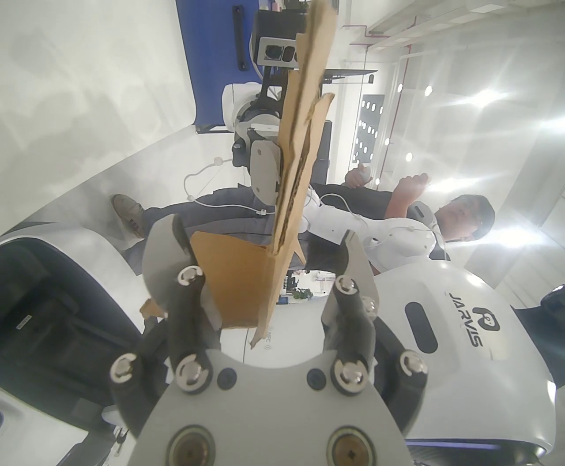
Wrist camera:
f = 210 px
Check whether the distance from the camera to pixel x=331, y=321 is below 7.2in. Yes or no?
yes
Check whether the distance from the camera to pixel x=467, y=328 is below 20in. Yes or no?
yes
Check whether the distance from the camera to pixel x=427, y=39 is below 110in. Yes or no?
no
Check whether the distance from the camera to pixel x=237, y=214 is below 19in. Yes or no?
no
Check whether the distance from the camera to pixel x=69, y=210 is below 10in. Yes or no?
no
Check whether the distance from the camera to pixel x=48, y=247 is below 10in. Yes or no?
no
